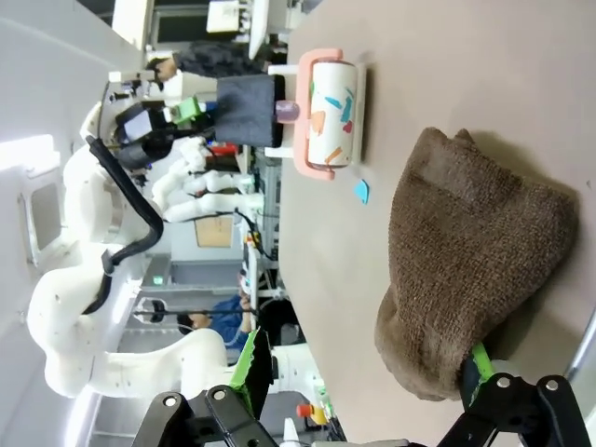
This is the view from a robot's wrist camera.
Answer this for the image: the surface at (92, 405) closer to the camera than the surface at (25, 231)?
No
How far away does the surface at (514, 345) sit from the point where this was shot?
15cm
Range to the cloth seen at (475, 260)?
13cm
What's the range from the camera to the surface at (108, 365)?
66cm
Compared with the surface at (174, 277), is the surface at (26, 349) farther from the camera?
No
What depth does the camera see the surface at (43, 32) at?
187cm
